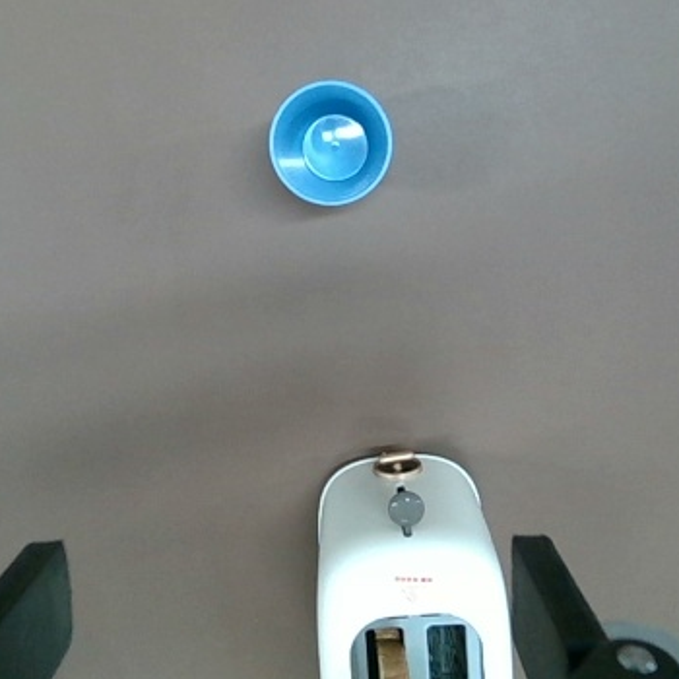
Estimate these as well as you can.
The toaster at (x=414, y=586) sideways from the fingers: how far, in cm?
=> 6 centimeters to the right
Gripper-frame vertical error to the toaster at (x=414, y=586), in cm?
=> 18 centimeters down
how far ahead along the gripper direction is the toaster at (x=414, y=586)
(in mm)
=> 315 millimeters
